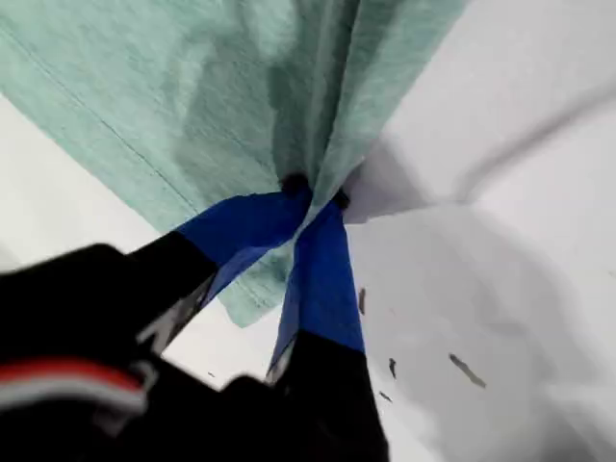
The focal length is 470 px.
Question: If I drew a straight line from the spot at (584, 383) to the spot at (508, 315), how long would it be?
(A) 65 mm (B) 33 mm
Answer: B

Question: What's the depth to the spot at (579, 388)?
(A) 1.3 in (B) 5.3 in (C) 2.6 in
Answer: B

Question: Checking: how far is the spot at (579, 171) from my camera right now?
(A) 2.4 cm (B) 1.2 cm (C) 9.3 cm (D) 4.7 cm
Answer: C

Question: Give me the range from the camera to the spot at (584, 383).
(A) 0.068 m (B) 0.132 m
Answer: B

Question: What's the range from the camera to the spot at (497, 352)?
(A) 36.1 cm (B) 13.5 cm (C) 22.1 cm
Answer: B

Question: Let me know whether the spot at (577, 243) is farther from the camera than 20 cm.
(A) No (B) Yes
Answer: A

